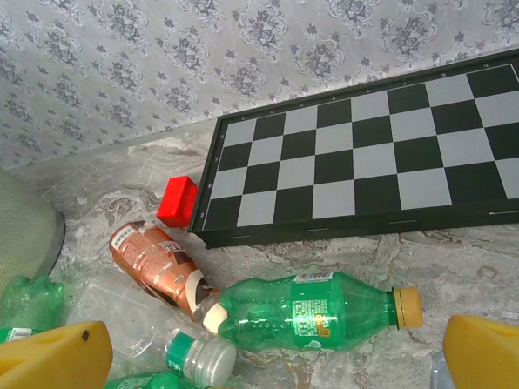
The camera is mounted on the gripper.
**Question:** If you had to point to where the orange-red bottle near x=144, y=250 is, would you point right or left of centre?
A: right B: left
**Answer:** B

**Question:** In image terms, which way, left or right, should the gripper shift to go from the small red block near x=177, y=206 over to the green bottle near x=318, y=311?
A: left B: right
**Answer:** B

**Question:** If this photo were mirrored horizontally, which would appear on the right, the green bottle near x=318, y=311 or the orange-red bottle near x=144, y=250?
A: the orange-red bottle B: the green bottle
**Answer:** A

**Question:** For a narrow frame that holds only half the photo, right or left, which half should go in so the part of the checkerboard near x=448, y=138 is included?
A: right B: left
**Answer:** A

